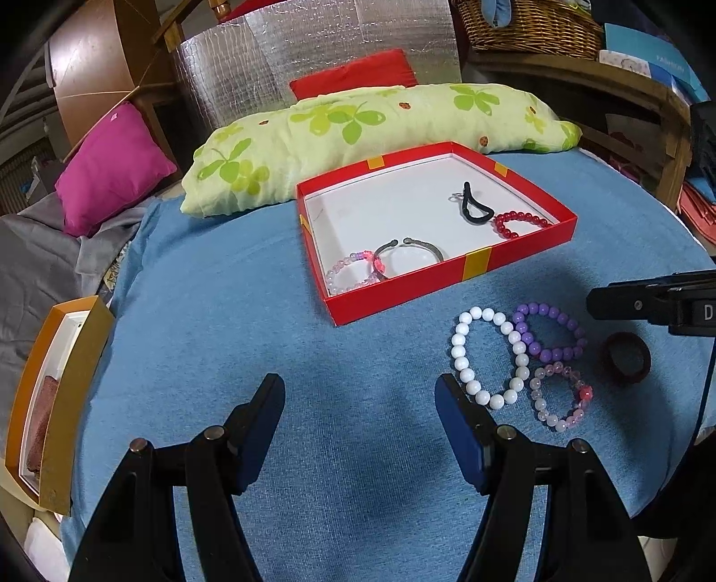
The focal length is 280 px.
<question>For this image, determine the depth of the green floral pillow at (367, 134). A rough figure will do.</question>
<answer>34 cm</answer>
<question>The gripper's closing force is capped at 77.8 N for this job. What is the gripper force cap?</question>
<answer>77.8 N</answer>
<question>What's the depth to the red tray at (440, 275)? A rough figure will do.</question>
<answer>19 cm</answer>
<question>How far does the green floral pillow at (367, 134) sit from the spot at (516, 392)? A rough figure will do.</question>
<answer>37 cm</answer>
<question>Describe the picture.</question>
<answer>Two black robot grippers reach over a blue cloth-covered surface with beaded bracelets and a red-edged box, with pillows and a wicker basket behind.</answer>
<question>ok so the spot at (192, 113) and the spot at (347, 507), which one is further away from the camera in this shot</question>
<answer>the spot at (192, 113)</answer>
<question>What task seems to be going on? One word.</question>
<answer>Sorting</answer>
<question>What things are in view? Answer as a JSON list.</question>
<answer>["red-edged box", "beaded bracelets", "dark ring-shaped band", "black loop", "green floral pillow", "red pillow", "magenta pillow", "yellow-brown box", "wicker basket", "blue cloth", "black grippers"]</answer>
